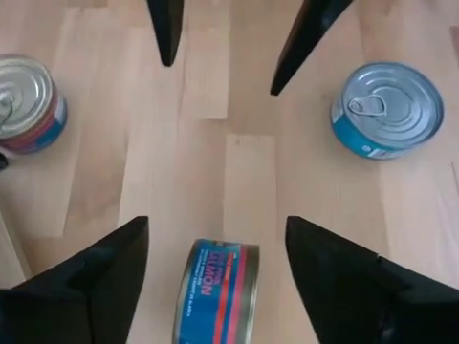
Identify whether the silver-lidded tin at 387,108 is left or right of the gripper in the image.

right

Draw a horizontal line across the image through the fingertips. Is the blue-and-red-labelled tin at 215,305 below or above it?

below

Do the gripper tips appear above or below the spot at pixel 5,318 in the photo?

above

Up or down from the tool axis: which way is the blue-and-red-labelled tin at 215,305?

down

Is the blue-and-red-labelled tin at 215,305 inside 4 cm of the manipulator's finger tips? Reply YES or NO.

NO

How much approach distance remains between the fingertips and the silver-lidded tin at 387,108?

~17.6 cm

